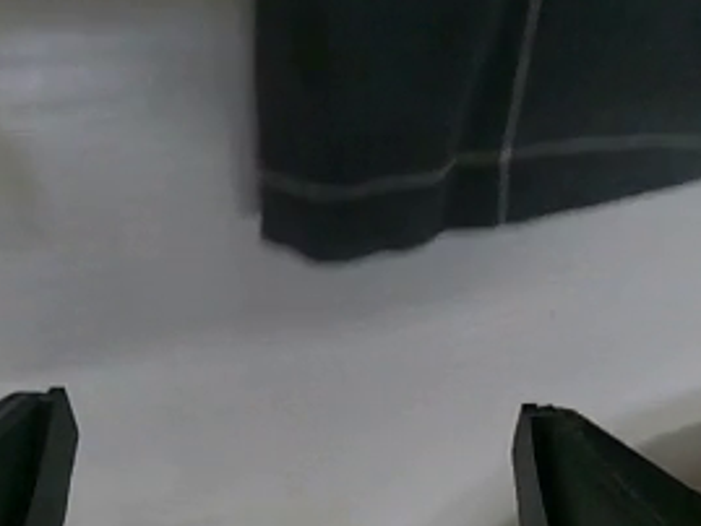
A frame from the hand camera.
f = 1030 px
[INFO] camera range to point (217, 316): 7.2 inches
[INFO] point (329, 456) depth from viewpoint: 8.5 inches
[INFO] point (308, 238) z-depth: 6.8 inches
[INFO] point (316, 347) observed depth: 7.7 inches
